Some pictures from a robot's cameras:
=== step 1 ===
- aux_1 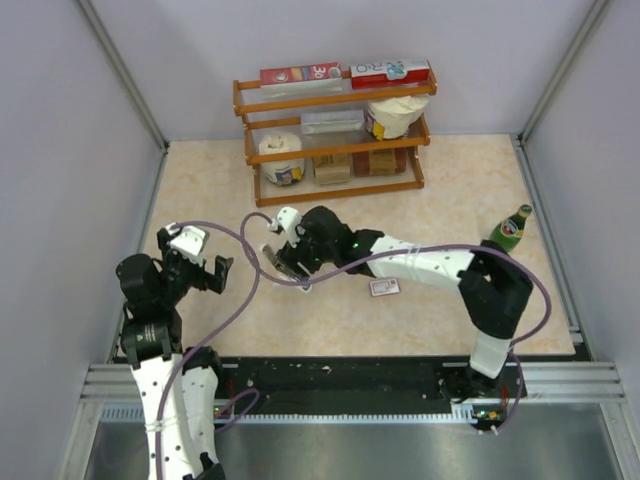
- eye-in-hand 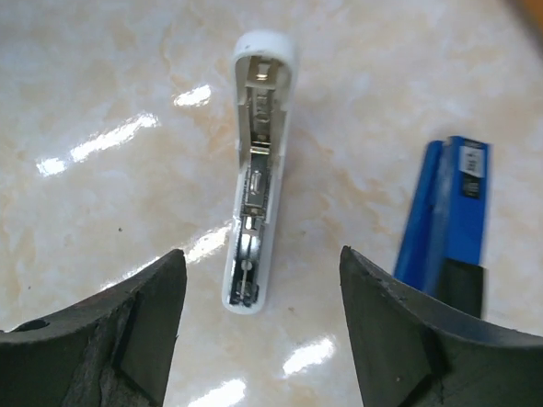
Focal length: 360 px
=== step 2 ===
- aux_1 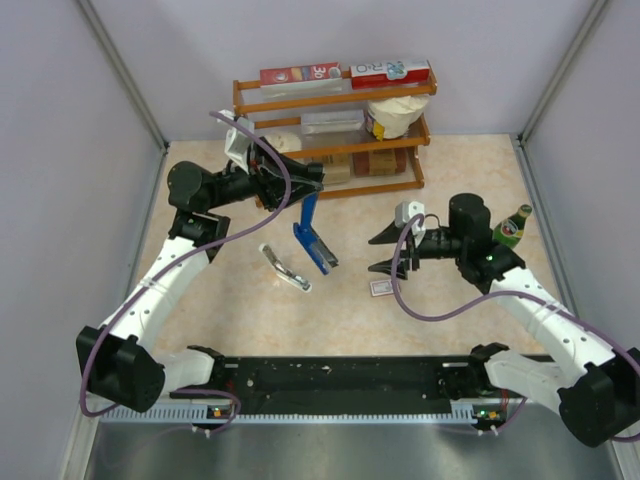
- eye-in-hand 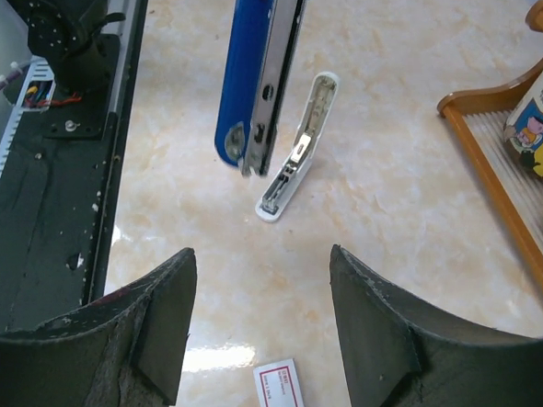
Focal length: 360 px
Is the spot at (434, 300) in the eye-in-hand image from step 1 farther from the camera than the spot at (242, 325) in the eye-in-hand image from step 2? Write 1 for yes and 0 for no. 0
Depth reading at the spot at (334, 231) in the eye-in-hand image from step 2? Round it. Approx. 41 cm
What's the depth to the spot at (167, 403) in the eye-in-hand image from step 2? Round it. Approx. 10 cm
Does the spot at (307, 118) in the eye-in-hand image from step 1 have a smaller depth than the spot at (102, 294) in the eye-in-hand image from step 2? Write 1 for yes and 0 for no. 1
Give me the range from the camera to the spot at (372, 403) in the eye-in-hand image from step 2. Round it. Approx. 9 cm
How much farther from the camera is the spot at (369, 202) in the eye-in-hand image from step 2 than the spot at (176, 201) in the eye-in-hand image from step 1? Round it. 18 cm
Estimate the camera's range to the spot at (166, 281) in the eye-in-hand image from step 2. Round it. Approx. 10 cm
